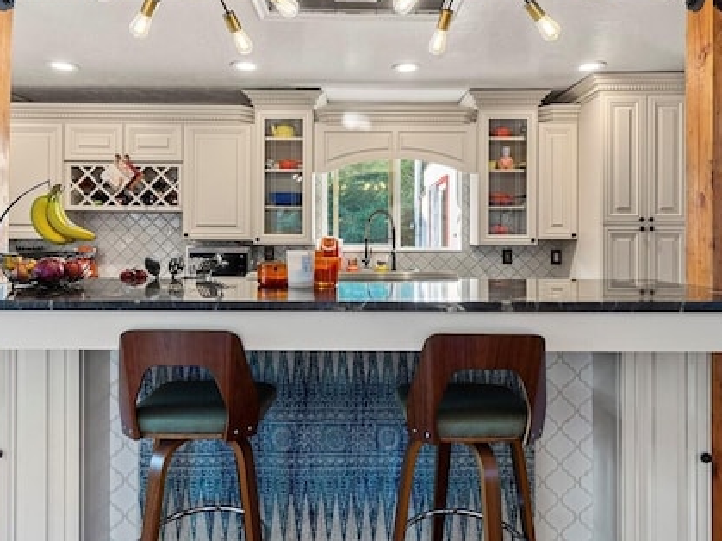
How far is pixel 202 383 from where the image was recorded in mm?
1933

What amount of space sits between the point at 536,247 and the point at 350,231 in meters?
1.52

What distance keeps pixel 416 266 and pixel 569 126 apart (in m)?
1.60

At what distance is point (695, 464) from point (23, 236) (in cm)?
465

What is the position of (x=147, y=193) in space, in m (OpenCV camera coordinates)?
(-1.65, -0.59, 4.67)

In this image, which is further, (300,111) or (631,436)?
(300,111)

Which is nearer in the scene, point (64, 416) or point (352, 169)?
point (64, 416)

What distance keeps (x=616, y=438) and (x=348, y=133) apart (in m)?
3.21

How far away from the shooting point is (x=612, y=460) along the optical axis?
2.13 meters

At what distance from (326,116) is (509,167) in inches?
57.8

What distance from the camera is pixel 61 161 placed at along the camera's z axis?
4.57 metres

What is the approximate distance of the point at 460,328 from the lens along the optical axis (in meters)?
1.76

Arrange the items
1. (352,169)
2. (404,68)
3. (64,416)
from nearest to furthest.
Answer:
(64,416) → (404,68) → (352,169)

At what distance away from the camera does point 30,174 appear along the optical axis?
457 cm

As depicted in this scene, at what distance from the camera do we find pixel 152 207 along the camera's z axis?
4.64m

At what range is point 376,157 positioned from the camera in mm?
4731

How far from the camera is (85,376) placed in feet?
6.80

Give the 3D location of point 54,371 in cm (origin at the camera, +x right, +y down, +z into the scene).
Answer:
(-102, 33, 204)

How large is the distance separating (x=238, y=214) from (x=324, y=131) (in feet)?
3.03

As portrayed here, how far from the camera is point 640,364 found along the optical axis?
208 cm

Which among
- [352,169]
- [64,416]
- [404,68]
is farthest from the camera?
[352,169]

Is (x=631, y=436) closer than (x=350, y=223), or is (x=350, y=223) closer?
(x=631, y=436)

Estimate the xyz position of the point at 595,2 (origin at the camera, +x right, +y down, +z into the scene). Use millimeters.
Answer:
(1110, -1272, 2872)
